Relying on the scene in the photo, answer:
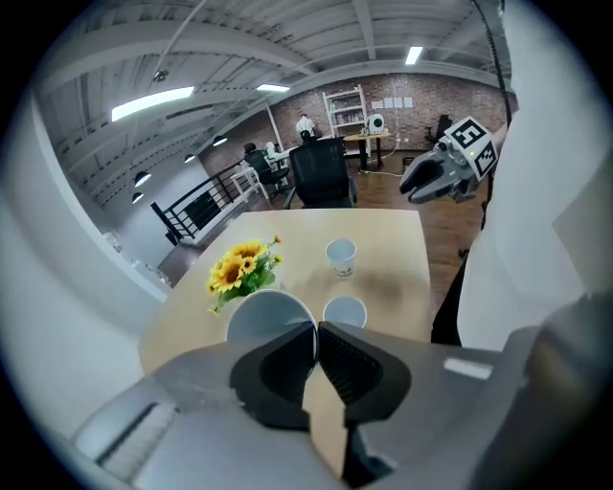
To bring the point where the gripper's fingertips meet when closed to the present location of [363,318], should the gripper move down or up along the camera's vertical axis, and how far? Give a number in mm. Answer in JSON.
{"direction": "down", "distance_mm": 68}

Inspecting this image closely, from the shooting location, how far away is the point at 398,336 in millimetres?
243

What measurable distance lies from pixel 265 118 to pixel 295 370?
5.398 metres

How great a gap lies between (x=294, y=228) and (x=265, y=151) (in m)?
3.225

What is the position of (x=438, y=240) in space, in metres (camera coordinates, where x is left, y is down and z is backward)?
(-1.272, -0.076, -1.161)

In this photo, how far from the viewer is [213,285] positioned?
275 millimetres

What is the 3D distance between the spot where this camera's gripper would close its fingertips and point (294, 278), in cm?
32.1

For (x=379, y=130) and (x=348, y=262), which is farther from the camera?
(x=379, y=130)

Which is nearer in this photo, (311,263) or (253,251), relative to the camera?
(253,251)

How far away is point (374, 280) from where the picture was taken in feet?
1.146

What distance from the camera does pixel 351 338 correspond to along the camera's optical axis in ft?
0.252

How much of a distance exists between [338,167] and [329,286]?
1.091 m

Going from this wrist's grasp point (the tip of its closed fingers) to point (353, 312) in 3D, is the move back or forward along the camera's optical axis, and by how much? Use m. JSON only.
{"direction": "forward", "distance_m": 0.141}

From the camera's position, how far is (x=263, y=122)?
137.44 inches

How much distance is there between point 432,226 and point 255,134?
17.268ft

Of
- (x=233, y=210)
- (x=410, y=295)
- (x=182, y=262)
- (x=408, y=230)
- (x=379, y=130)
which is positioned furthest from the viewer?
(x=233, y=210)

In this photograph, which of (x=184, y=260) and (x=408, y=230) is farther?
(x=184, y=260)

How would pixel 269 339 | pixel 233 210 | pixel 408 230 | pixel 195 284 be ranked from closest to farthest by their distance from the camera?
pixel 269 339 → pixel 408 230 → pixel 195 284 → pixel 233 210

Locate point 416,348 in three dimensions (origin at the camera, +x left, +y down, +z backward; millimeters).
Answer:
(-52, 50, -53)

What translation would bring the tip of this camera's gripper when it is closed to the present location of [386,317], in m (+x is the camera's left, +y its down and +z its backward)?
(-0.160, 0.098, -0.169)

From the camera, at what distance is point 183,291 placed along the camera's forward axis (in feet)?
1.701

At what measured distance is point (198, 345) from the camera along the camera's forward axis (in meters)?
0.324

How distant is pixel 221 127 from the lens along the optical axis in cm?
370.1

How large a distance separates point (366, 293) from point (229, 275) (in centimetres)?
32.3

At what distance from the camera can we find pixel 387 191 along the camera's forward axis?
1.982 meters

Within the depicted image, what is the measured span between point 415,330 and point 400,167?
3.373 metres

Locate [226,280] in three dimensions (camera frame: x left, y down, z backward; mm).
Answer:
(179, 70, -283)
